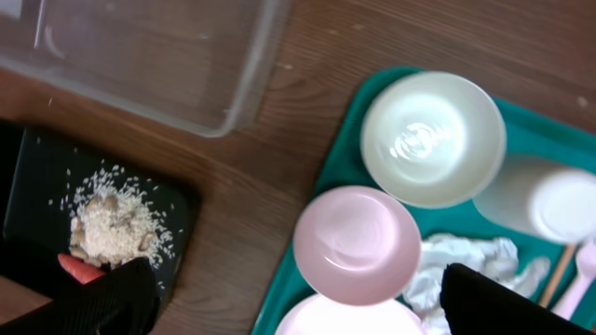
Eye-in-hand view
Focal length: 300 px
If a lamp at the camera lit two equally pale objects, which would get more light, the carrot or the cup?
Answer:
the cup
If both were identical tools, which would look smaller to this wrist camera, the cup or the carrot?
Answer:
the carrot
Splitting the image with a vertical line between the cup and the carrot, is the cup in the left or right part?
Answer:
right
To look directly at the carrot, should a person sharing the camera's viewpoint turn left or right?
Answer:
left
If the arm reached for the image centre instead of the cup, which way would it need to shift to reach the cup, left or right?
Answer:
right
